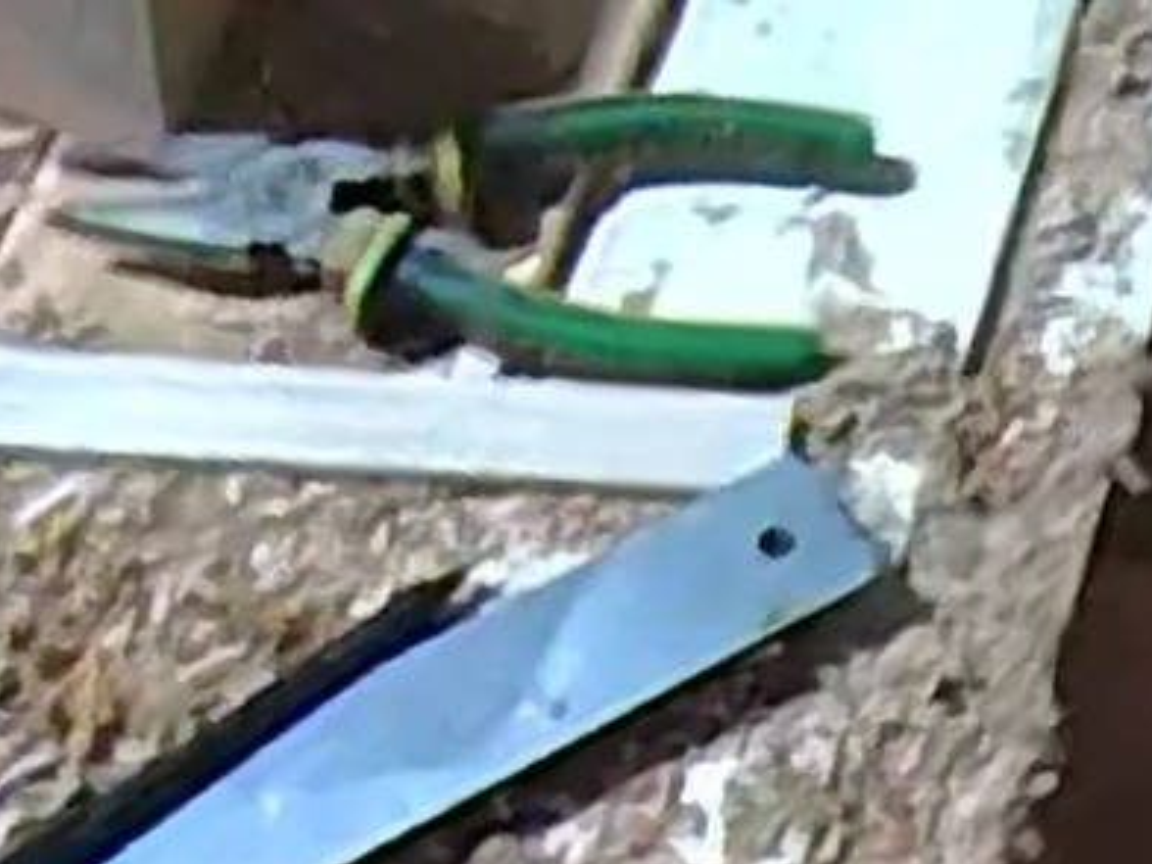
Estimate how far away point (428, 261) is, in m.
0.506
